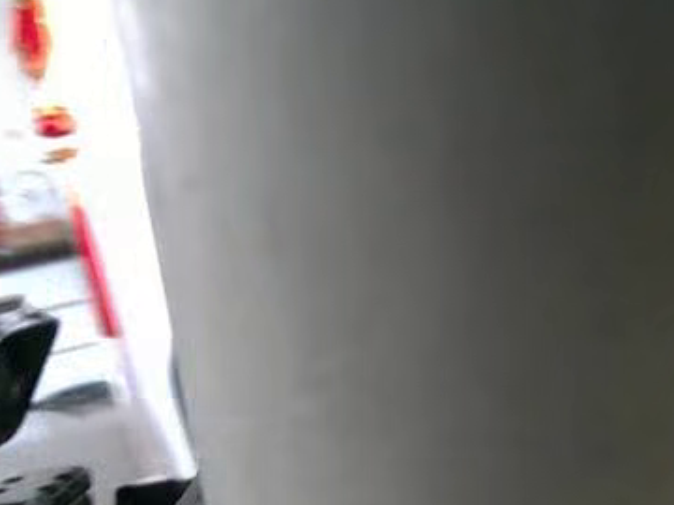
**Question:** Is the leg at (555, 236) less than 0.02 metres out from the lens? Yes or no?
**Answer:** No.

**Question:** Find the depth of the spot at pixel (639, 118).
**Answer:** 0.041 metres.

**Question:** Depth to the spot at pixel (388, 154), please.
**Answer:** 0.045 metres.

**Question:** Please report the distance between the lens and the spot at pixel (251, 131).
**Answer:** 0.048 metres.

